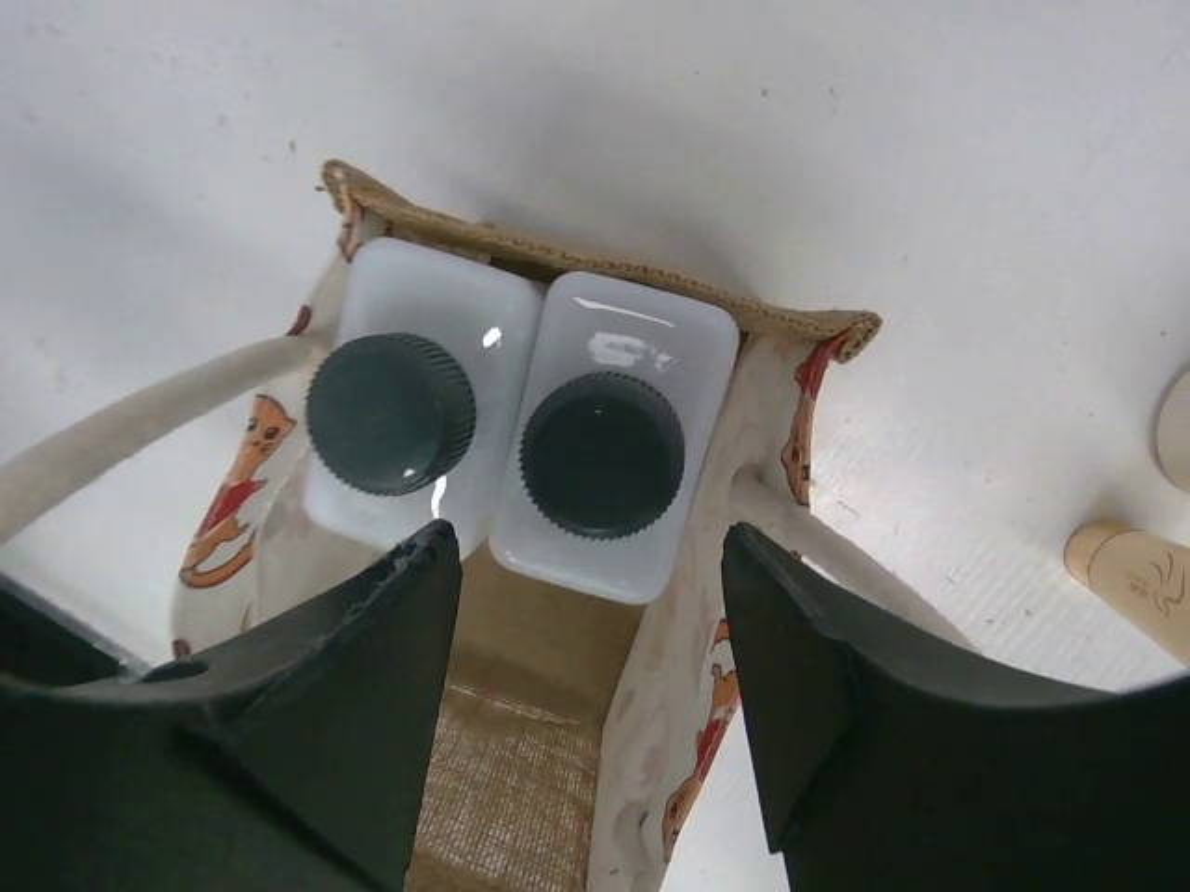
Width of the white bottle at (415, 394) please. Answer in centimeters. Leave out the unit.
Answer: 4.4
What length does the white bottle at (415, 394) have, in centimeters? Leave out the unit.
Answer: 7.3
